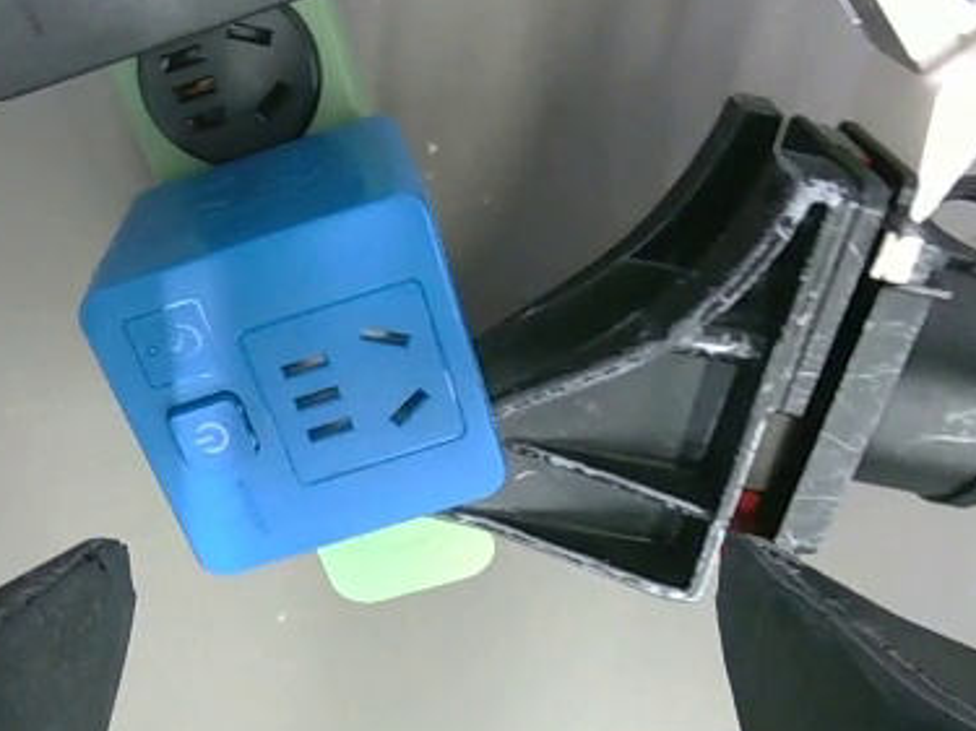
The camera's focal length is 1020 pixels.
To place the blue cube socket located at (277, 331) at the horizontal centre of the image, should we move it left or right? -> right
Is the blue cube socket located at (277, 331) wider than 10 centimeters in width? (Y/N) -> N
